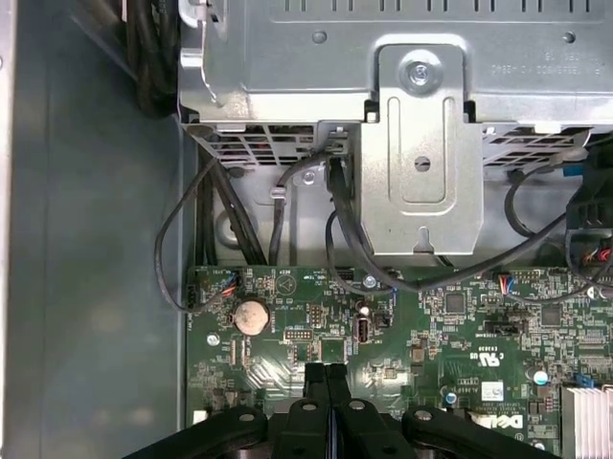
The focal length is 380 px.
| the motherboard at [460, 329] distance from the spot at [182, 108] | 0.19 m |
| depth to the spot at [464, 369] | 0.23 m |
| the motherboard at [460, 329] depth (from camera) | 0.23 m |
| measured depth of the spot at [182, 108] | 0.15 m |
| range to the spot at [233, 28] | 0.15 m |
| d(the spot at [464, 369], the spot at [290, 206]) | 0.15 m |
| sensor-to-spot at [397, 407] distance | 0.23 m |
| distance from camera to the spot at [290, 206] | 0.25 m |
